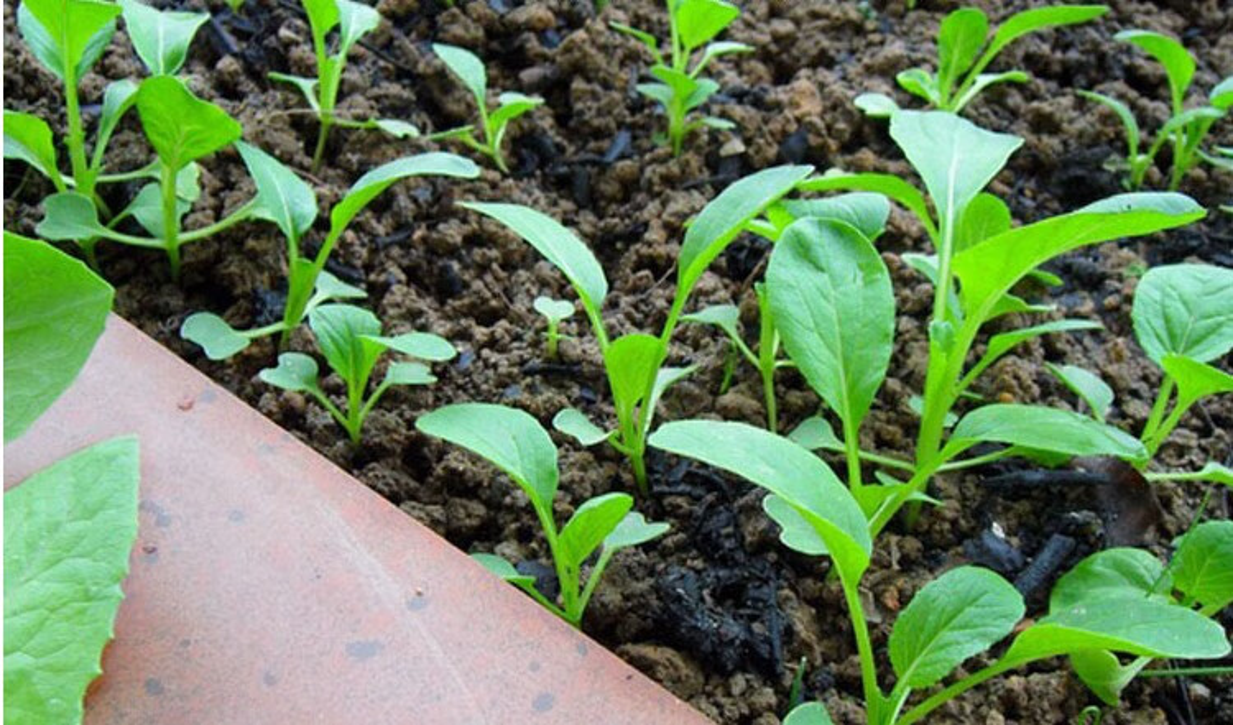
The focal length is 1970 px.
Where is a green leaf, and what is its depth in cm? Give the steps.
Position in the image: (1061, 239)
Edges: (959, 278), (1186, 196)
Size in pixels = sqrt((1186 - 959)**2 + (278 - 196)**2) = 241 px
Real size ~ 5.5 cm
Depth = focal length * real size / size in pixels = 1970 * 5.5 / 241 = 45.0 cm
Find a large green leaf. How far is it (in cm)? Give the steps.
Position in the image: (834, 311)
Edges: (811, 219), (858, 423)
Size in pixels = sqrt((858 - 811)**2 + (423 - 219)**2) = 209 px
Real size ~ 4.9 cm
Depth = focal length * real size / size in pixels = 1970 * 4.9 / 209 = 46.2 cm
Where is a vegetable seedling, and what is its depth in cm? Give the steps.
Position in the image: (643, 350)
Edges: (568, 433), (765, 170)
Size in pixels = sqrt((765 - 568)**2 + (433 - 170)**2) = 329 px
Real size ~ 8.1 cm
Depth = focal length * real size / size in pixels = 1970 * 8.1 / 329 = 48.5 cm
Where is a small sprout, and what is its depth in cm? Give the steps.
Position in the image: (541, 489)
Edges: (459, 403), (600, 574)
Size in pixels = sqrt((600 - 459)**2 + (574 - 403)**2) = 222 px
Real size ~ 5.2 cm
Depth = focal length * real size / size in pixels = 1970 * 5.2 / 222 = 46.1 cm
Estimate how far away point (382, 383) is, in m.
0.51
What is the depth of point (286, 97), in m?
0.61
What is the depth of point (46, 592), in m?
0.40
